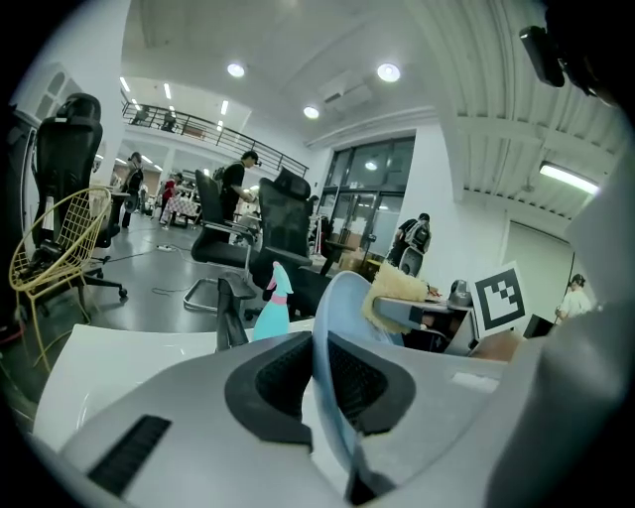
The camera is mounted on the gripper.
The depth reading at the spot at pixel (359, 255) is 3.30 m.
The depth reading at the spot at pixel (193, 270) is 1.41 m.
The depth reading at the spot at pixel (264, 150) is 4.58 m.
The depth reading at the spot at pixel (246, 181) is 4.63 m.
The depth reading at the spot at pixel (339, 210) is 4.73 m.
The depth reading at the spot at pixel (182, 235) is 2.41 m.
